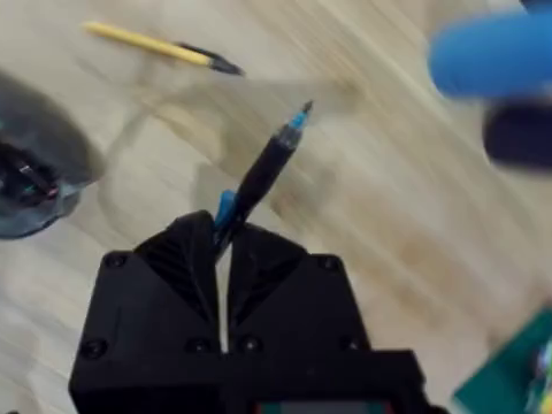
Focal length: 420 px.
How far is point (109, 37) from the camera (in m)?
0.379
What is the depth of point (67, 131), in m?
0.389
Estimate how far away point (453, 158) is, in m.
0.444
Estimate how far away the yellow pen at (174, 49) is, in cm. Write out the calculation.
Physical span ≈ 14.3 cm
Edges: (87, 23), (240, 69)
Apparent span = √((240 − 87)² + (69 − 23)²) = 160 px
Distance = focal length × physical span / apparent span = 420 × 14.3 / 160 = 37.5 cm
